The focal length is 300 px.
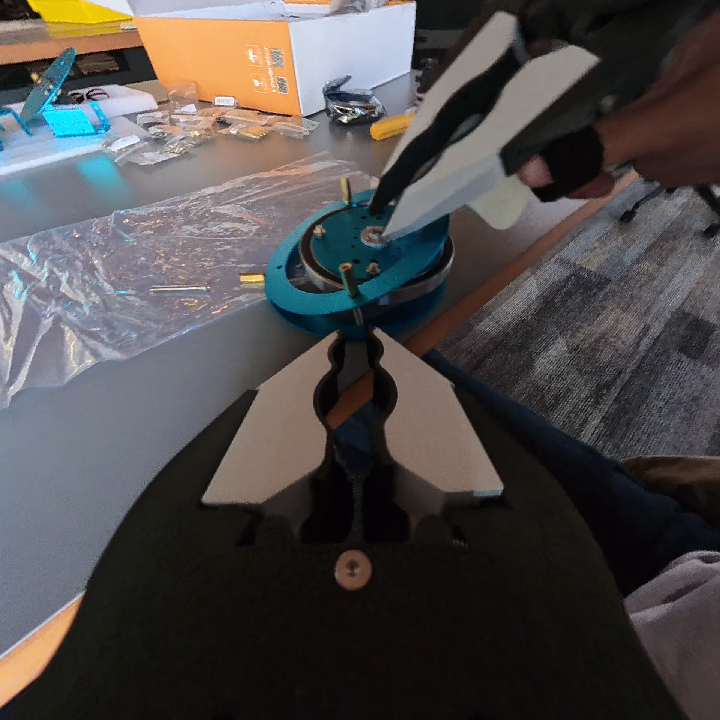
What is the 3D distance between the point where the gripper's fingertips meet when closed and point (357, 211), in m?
0.095

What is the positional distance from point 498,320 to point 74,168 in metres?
1.249

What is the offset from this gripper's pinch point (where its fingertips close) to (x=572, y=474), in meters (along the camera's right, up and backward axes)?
(0.201, -0.123, -0.133)

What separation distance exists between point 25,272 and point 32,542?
0.197 metres

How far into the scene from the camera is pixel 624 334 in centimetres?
116.5

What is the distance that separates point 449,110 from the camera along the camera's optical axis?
152 millimetres

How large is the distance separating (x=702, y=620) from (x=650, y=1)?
262 mm

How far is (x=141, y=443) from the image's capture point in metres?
0.136

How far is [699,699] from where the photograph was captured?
126 millimetres

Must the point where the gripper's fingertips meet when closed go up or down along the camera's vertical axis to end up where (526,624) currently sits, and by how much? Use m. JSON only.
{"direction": "down", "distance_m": 0.053}

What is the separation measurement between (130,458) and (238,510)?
10.3 centimetres

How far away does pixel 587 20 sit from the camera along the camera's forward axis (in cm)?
11.3

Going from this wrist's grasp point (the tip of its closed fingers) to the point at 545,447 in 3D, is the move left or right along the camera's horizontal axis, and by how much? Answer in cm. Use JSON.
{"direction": "right", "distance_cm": 18.8}

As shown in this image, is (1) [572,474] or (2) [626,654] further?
(1) [572,474]

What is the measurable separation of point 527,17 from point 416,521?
8.17 inches

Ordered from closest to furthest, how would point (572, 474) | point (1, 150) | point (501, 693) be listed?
point (501, 693), point (572, 474), point (1, 150)

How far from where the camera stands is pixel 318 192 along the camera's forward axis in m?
0.280

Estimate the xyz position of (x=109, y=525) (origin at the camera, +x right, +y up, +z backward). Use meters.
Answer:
(-0.096, -0.064, -0.116)

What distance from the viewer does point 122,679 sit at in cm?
3.9

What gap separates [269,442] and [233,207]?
10.17 inches

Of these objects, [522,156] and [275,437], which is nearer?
[275,437]

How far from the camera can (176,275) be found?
20.9 centimetres

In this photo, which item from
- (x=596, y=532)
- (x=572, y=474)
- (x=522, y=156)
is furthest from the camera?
(x=572, y=474)

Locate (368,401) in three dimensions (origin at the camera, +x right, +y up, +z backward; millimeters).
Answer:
(5, -22, -165)

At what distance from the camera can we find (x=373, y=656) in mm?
41

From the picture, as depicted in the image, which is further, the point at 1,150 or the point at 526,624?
the point at 1,150

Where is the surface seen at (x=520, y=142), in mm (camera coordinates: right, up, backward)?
(64, 87, -120)
